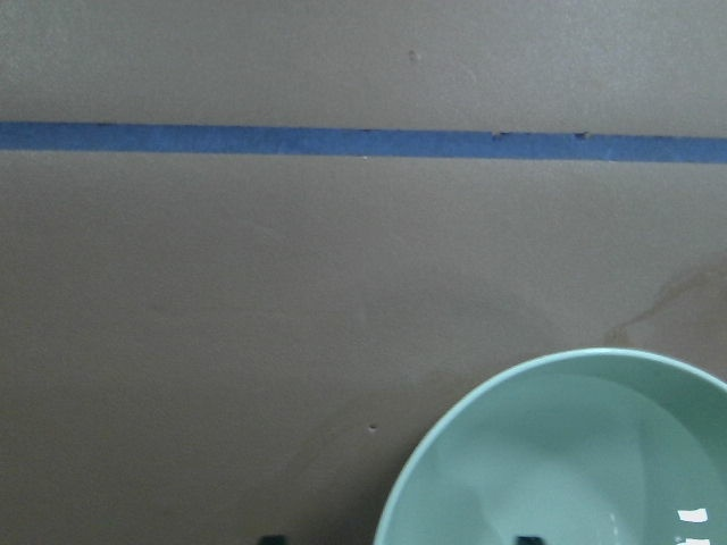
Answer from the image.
(1) I'd like the distance from the camera to the surface at (113, 424).
Solution: roughly 16.1 centimeters
(2) What's the range from the camera to the surface at (372, 161)?
Solution: roughly 17.8 centimeters
(3) Compare the surface at (496, 40) with the surface at (128, 492): which one is closer to the camera?
Solution: the surface at (128, 492)
(4) what is distance of the surface at (385, 472) to the camera
Solution: roughly 16.6 centimeters
(5) What's the range from the camera to the surface at (111, 492)?
Solution: roughly 15.9 centimeters
(6) Depth estimate for the surface at (262, 53), please.
Solution: roughly 18.0 centimeters
(7) Judging from the image, how far is the surface at (128, 492) from the surface at (496, 40)?
Solution: roughly 19.2 centimeters
